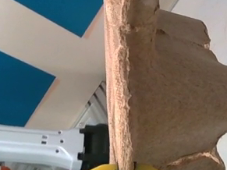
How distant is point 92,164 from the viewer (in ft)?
1.698

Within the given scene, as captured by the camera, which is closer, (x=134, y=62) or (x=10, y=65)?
(x=134, y=62)

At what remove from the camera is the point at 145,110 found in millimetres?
82

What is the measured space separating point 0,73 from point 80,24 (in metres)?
0.230

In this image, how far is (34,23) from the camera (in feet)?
2.386

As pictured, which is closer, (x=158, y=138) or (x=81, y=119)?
(x=158, y=138)

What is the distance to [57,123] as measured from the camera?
89.0cm

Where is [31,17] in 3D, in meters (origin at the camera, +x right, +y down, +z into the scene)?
(-0.192, -0.159, 0.719)

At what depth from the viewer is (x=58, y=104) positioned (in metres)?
0.858

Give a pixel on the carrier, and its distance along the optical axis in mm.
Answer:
(168, 79), 85 mm

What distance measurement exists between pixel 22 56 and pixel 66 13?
15.2 cm

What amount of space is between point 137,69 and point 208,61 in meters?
0.035

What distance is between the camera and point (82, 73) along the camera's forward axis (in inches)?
33.00

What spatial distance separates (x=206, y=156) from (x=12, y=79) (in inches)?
28.63

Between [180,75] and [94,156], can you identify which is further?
[94,156]

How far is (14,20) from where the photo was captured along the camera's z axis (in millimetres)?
709

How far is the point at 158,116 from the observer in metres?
0.084

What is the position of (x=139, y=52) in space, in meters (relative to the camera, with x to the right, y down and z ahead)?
(0.007, -0.008, 0.076)
